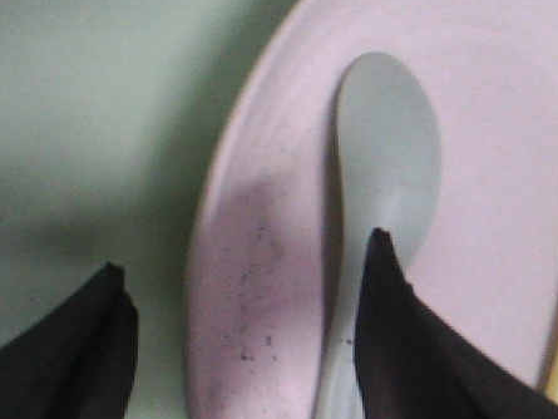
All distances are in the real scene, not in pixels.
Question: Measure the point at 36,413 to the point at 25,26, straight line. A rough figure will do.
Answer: roughly 9 centimeters

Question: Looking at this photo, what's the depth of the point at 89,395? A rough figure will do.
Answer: roughly 10 centimeters

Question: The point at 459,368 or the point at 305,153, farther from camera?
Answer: the point at 305,153

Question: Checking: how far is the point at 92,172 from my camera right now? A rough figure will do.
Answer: roughly 14 centimeters

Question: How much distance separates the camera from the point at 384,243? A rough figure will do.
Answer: roughly 13 centimeters

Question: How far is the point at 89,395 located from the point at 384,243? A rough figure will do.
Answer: roughly 6 centimeters

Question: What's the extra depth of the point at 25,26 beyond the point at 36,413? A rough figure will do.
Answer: roughly 5 centimeters

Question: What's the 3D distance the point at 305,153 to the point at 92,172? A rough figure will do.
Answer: roughly 5 centimeters

